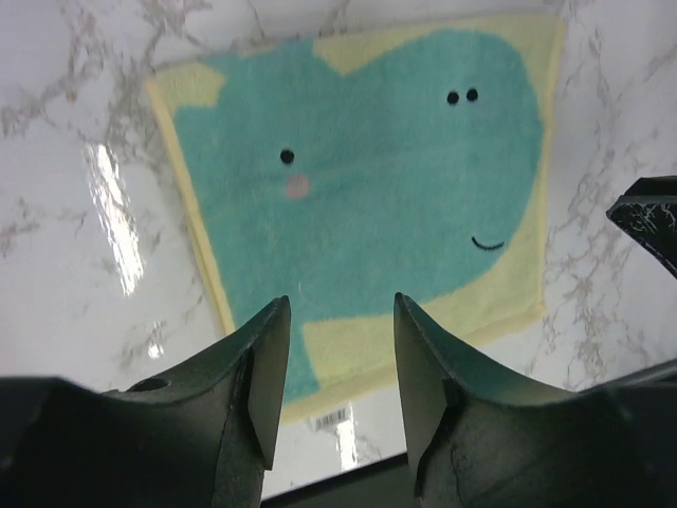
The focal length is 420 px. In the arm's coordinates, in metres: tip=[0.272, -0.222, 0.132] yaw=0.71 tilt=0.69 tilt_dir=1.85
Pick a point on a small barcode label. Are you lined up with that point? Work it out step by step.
Small barcode label: at (330, 418)
Going straight down, the gripper lands at: (281, 239)
Offset right in the image ≈ 0.035 m
Offset up in the image ≈ -0.147 m
Image right, in the arm's axes = (cos(yaw), sin(yaw)) = (cos(0.71), sin(0.71)) = (0.758, 0.652)
Image up, in the arm's axes = (-sin(yaw), cos(yaw)) = (-0.652, 0.758)
Move = offset right × image right + offset up × image up = 0.035 × (0.758, 0.652) + (-0.147) × (-0.652, 0.758) = (0.122, -0.089) m
New position = tip + move = (0.272, -0.222) + (0.122, -0.089) = (0.394, -0.311) m
Length of the move = √(0.122² + (-0.089)²) = 0.151 m
Lined up (within 0.02 m)? 0.151 ≥ 0.02, so no
